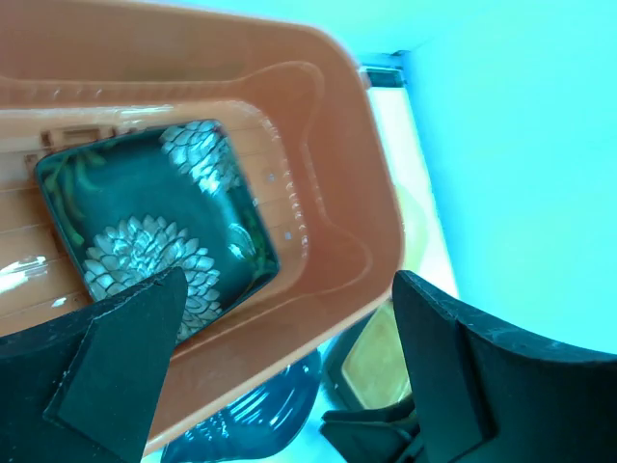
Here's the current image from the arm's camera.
between the spot at (22, 409) and the spot at (166, 124) which is further from camera
Answer:
The spot at (166, 124)
Depth reading at the spot at (240, 438)? (Unit: centimeters) Round it.
Answer:
41 centimetres
How much is the distance from the spot at (417, 332) to the spot at (564, 113)? (Unit: centimeters) Round it.
Answer:
68 centimetres
Give me the depth of the spot at (313, 268). (Unit: centimeters) Round it.
Answer:
47 centimetres
Depth to the spot at (564, 113), please. (Unit: centimeters) Round it.
Answer:
62 centimetres
